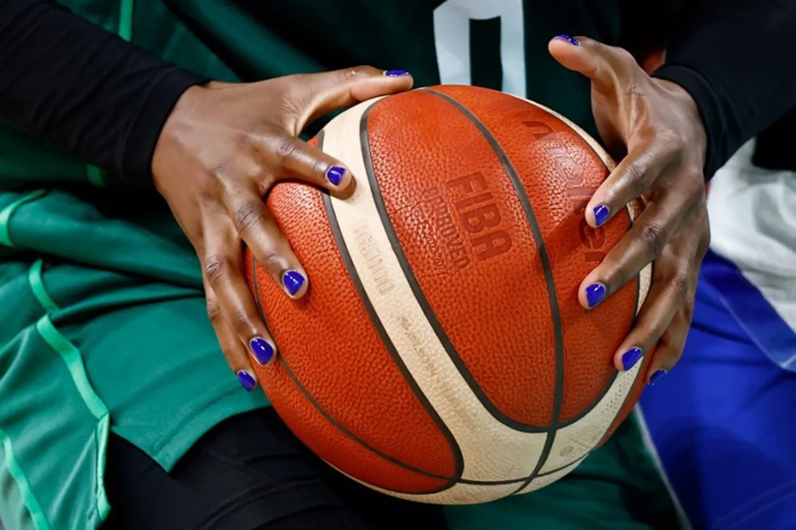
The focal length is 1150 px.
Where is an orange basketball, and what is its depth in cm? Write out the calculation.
Pixel: (450, 299)
Endpoints: (444, 502), (457, 86)
Span in pixels = sqrt((457 - 444)^2 + (502 - 86)^2) = 416 px
True span: about 23.2 cm
Distance from the camera = focal length * true span / span in pixels = 1150 * 23.2 / 416 = 64.1 cm
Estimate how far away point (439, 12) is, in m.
0.841
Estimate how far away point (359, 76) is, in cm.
72.9
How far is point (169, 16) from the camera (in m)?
0.836
